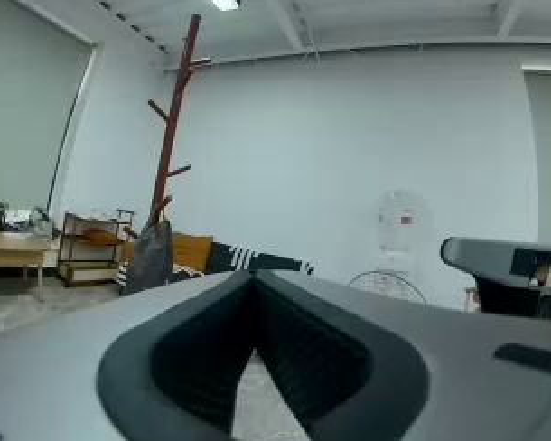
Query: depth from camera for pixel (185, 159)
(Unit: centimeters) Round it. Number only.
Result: 296
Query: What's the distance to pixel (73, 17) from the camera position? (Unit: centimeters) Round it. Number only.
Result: 175
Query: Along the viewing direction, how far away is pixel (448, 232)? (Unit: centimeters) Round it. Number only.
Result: 207
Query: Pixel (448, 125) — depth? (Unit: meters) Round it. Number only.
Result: 2.04
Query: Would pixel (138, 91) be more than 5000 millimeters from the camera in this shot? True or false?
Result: False.
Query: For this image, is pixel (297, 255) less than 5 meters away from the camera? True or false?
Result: True.
